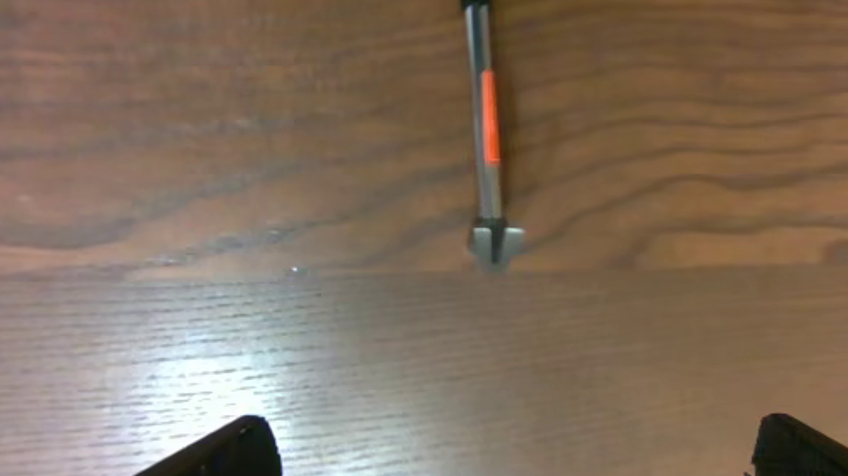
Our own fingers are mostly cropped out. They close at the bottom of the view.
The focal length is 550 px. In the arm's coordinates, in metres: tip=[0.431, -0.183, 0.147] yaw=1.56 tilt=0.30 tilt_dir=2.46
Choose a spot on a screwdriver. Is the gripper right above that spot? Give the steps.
Screwdriver: pixel (497, 238)
Where the gripper would land: (439, 271)
Offset right in the picture ≈ 0.025 m
Offset up in the picture ≈ 0.015 m
Picture right, in the arm's axes = (cos(yaw), sin(yaw)) = (cos(1.56), sin(1.56)) = (0.011, 1.000)
Picture up, in the arm's axes = (-sin(yaw), cos(yaw)) = (-1.000, 0.011)
Move = offset right × picture right + offset up × picture up = 0.025 × (0.011, 1.000) + 0.015 × (-1.000, 0.011) = (-0.015, 0.025) m
Target = tip + move = (0.431, -0.183) + (-0.015, 0.025) = (0.416, -0.158) m
Length of the move = √((-0.015)² + 0.025²) = 0.029 m
Lined up (within 0.02 m)? 0.029 ≥ 0.02, so no
